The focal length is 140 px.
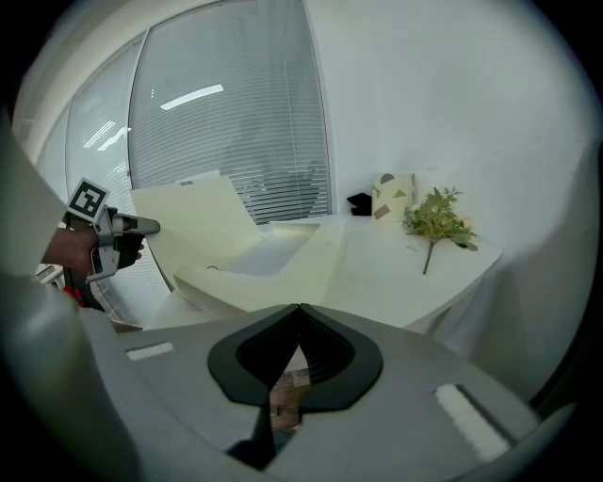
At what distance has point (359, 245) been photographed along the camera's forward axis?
1.144 feet

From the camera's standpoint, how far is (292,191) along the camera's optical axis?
0.661m

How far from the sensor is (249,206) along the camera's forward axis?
0.657 meters

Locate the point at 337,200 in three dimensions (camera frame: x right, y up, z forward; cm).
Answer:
(17.1, 17.9, 66.4)

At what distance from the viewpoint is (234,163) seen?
578 mm

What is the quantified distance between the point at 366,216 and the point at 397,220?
150mm

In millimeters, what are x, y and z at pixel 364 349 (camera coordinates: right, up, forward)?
(27, -49, 49)

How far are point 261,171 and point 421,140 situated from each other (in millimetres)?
680

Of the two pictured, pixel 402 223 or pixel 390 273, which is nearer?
pixel 390 273

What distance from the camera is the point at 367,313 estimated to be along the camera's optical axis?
159 millimetres

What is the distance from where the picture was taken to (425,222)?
318mm

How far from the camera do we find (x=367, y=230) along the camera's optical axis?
439mm

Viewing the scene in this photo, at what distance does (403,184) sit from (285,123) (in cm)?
56.4

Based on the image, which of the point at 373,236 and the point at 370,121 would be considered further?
the point at 370,121

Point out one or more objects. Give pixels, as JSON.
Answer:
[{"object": "folder", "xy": [283, 260]}]

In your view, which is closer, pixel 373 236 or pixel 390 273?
pixel 390 273

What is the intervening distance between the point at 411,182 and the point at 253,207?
0.677m

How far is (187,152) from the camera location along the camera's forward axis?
20.25 inches
